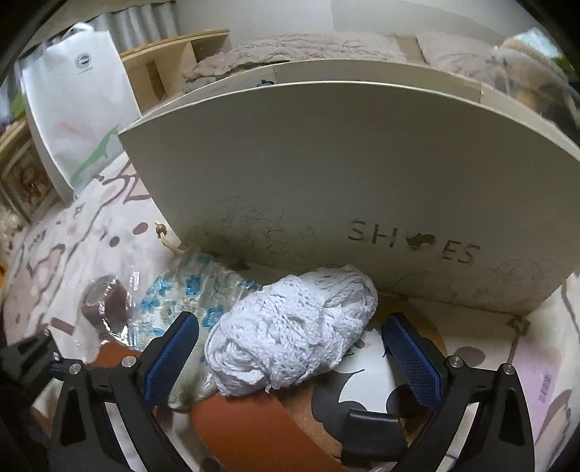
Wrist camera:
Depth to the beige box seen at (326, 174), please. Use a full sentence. The depth of the beige box seen at (326, 174) is 83 mm.
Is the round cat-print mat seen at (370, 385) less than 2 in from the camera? no
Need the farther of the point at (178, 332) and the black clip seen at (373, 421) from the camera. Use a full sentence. In this photo, of the point at (178, 332) and the black clip seen at (373, 421), the more distant one is the point at (178, 332).
